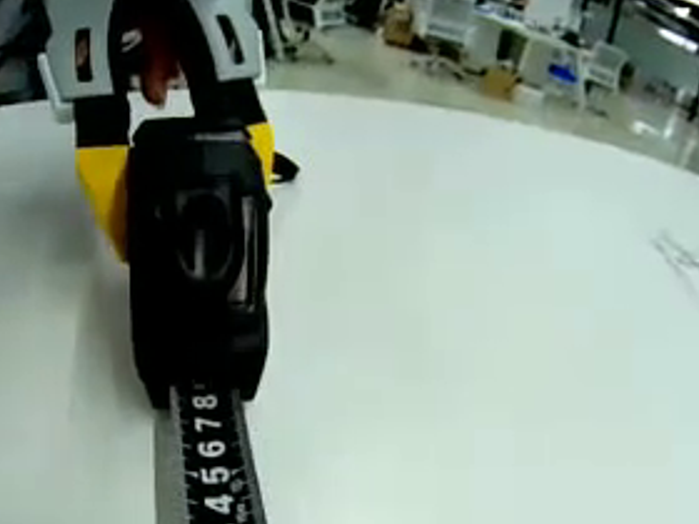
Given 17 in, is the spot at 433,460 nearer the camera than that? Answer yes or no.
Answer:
yes
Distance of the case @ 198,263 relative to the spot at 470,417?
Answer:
4.8 in
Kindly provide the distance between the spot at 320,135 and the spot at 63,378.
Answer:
12.7 in
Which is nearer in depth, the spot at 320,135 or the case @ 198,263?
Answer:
the case @ 198,263
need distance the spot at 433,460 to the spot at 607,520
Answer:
2.9 in
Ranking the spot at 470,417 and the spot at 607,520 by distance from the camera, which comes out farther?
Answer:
the spot at 470,417
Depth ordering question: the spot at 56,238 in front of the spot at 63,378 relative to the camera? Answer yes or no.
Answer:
no
